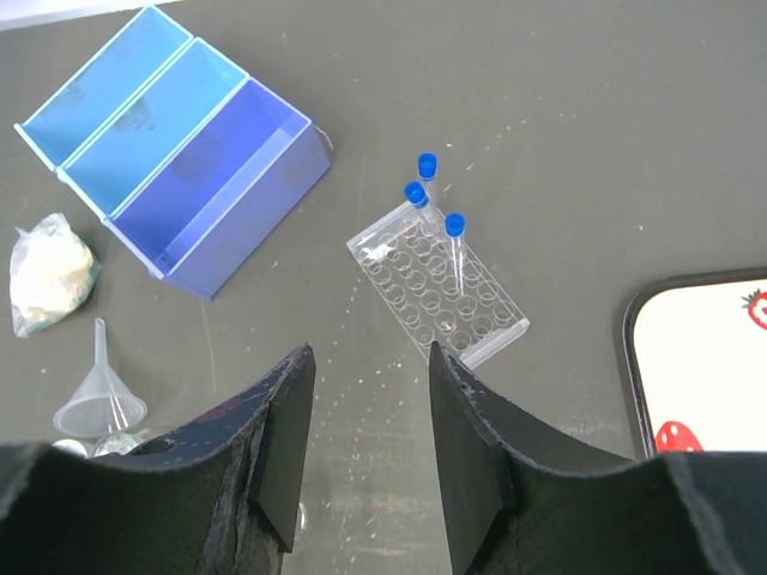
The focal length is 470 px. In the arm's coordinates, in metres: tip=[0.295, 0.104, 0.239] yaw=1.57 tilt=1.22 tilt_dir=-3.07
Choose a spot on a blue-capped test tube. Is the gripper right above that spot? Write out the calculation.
Blue-capped test tube: at (453, 222)
Spot straight below the gripper: (432, 413)
Offset right in the picture ≈ 0.025 m
Offset up in the picture ≈ 0.113 m
Picture right, in the arm's axes = (cos(yaw), sin(yaw)) = (cos(1.57), sin(1.57)) = (0.001, 1.000)
Picture up, in the arm's axes = (-sin(yaw), cos(yaw)) = (-1.000, 0.001)
Move = offset right × picture right + offset up × picture up = 0.025 × (0.001, 1.000) + 0.113 × (-1.000, 0.001) = (-0.113, 0.025) m
Target = tip + move = (0.295, 0.104) + (-0.113, 0.025) = (0.182, 0.129) m
Distance to move = √((-0.113)² + 0.025²) = 0.116 m
Lined up (within 0.02 m)? 0.116 ≥ 0.02, so no
